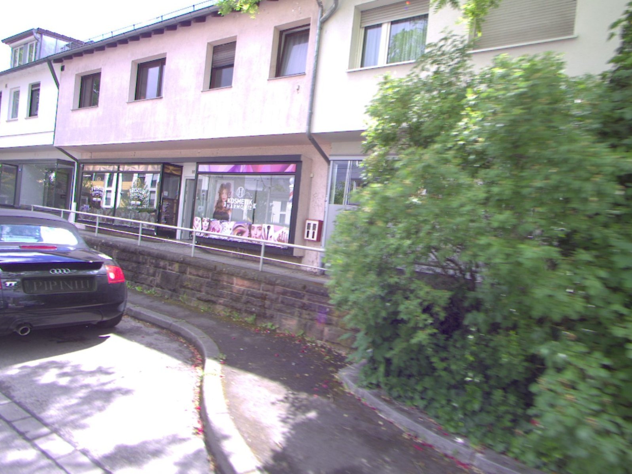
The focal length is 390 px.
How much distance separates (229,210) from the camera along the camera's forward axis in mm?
11728

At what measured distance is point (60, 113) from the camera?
49.6ft

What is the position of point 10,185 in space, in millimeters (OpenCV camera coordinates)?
(-17073, -2742, 22599)

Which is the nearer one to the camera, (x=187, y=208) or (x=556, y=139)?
(x=556, y=139)

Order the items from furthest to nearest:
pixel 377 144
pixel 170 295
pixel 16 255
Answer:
pixel 170 295, pixel 16 255, pixel 377 144

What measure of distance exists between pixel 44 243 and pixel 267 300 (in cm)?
285

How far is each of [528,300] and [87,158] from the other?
17343 mm

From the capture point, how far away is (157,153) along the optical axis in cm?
1342

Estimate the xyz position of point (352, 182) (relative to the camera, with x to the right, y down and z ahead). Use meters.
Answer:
(0.88, -1.24, 9.20)

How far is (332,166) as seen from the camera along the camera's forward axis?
895cm

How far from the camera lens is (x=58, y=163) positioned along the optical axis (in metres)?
16.0

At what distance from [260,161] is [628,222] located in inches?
342

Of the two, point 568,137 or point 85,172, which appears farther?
point 85,172

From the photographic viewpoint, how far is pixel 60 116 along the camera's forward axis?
1512 cm

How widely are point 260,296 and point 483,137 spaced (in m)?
3.79

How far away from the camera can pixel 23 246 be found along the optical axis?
4.56 metres

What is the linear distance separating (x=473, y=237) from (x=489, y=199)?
0.24 metres

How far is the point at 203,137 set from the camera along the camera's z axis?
10646 mm

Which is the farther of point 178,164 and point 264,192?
point 178,164

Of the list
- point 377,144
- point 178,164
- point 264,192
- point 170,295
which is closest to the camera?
point 377,144

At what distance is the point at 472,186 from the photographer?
234 centimetres

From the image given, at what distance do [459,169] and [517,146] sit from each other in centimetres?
36

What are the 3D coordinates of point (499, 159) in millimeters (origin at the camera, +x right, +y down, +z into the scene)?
(1067, -430, 2233)
